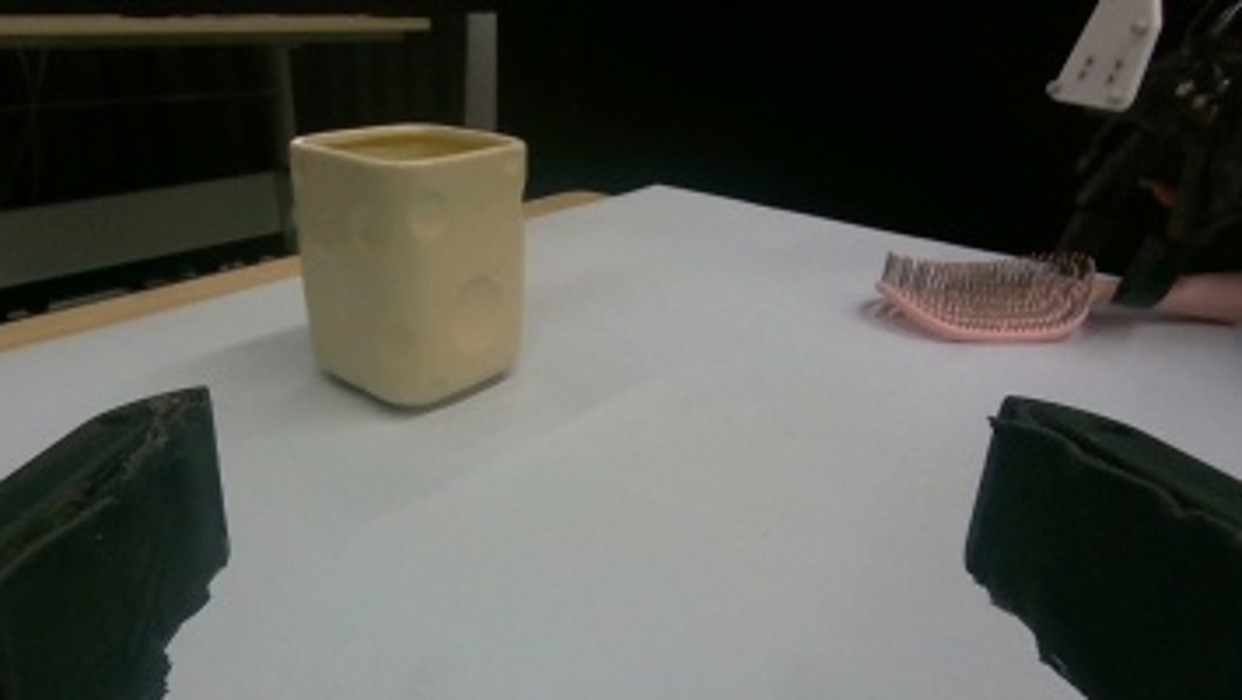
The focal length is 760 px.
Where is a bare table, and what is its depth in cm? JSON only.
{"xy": [659, 551], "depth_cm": 25.9}
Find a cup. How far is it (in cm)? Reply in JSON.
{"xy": [414, 260], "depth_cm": 30.1}
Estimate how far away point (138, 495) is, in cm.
7.6
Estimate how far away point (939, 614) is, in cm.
23.5
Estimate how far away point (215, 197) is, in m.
1.735
